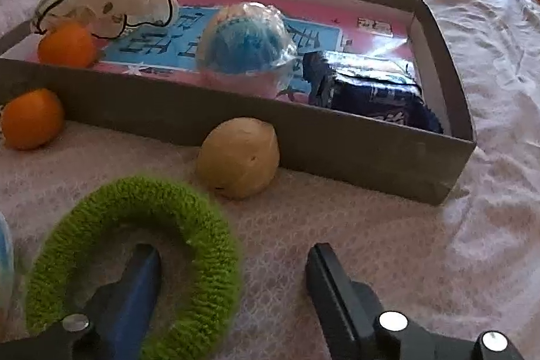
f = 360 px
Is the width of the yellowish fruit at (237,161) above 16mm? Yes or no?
yes
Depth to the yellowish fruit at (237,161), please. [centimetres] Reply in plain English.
The yellowish fruit at (237,161) has a depth from the camera of 13.9cm.
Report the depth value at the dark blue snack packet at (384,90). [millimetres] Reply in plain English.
The dark blue snack packet at (384,90) has a depth from the camera of 155mm.
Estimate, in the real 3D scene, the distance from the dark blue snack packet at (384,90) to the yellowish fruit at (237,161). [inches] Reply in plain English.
The actual distance between the dark blue snack packet at (384,90) and the yellowish fruit at (237,161) is close to 3.0in.
